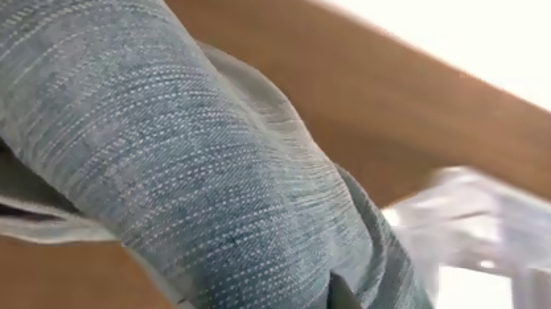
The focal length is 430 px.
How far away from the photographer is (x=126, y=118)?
0.275 ft

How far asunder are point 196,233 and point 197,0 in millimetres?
384

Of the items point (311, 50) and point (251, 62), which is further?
point (311, 50)

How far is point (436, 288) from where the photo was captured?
1.472 ft

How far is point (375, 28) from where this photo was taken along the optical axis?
53.2cm

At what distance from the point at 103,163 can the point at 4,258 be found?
262 mm

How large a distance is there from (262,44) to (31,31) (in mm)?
368

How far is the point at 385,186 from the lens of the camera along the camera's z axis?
0.462 meters

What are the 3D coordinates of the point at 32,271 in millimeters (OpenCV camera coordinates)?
(-163, 79, 295)

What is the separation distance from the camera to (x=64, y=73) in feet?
0.279

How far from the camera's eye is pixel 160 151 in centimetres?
8.3

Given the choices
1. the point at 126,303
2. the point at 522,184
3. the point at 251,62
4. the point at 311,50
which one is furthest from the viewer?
the point at 522,184

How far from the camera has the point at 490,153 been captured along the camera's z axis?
1.859ft

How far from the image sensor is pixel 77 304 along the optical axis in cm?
30.1

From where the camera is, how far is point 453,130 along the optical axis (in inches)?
21.42

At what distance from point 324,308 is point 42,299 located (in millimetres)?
278

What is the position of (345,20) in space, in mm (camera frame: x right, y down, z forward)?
(85, -161, 510)

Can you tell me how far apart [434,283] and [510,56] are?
33.4 centimetres

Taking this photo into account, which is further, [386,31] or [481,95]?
[481,95]

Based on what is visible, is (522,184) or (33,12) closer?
(33,12)

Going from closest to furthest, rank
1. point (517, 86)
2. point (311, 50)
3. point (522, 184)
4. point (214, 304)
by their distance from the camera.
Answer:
point (214, 304)
point (311, 50)
point (522, 184)
point (517, 86)

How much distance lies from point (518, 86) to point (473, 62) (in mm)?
103

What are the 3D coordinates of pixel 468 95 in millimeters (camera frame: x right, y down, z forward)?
(268, -82, 582)
